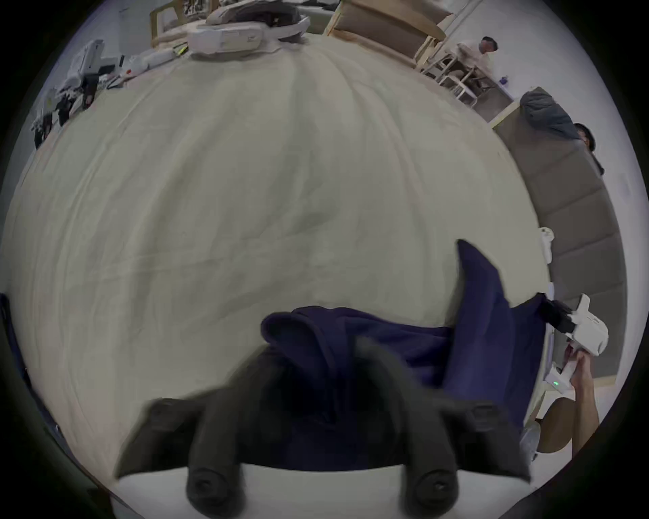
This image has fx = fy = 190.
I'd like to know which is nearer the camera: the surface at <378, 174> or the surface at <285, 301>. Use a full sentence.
In this photo, of the surface at <378, 174> and the surface at <285, 301>, the one closer to the camera is the surface at <285, 301>.

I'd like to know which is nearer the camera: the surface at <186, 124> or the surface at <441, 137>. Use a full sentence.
In this photo, of the surface at <186, 124> and the surface at <441, 137>, the one closer to the camera is the surface at <186, 124>.

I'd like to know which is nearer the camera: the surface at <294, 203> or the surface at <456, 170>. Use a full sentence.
In this photo, of the surface at <294, 203> and the surface at <456, 170>, the one closer to the camera is the surface at <294, 203>.

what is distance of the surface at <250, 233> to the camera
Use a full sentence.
The surface at <250, 233> is at a depth of 118 mm.

